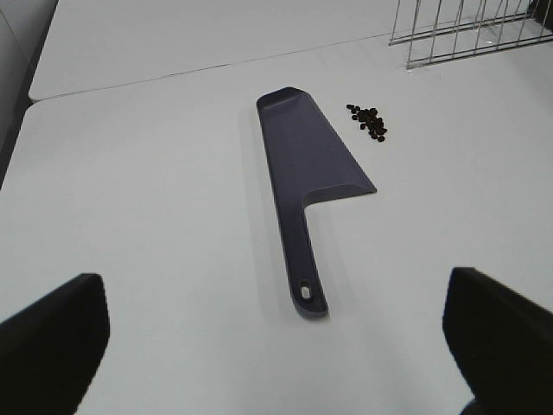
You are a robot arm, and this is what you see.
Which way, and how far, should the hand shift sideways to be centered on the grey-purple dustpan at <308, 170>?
The sideways correction needed to align the end effector with the grey-purple dustpan at <308, 170> is 4.6 cm right.
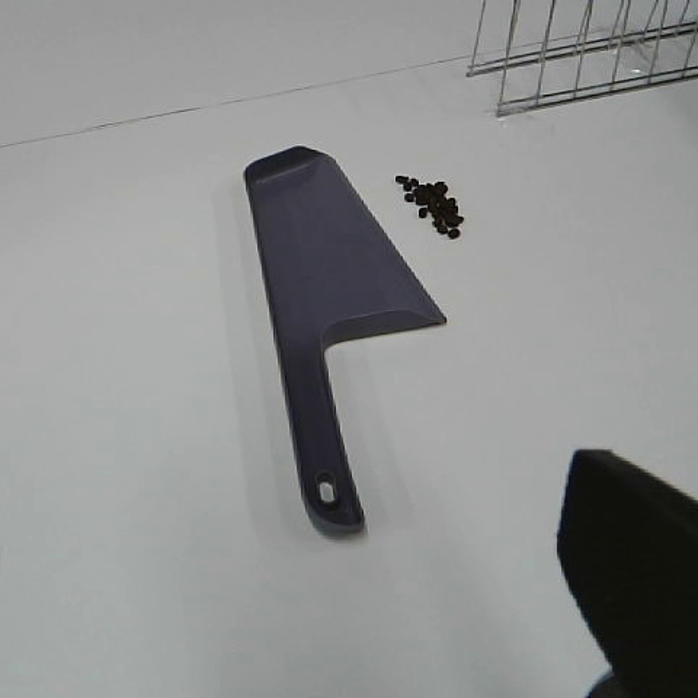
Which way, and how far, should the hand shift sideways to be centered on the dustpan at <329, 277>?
The sideways correction needed to align the end effector with the dustpan at <329, 277> is 4.6 cm right.
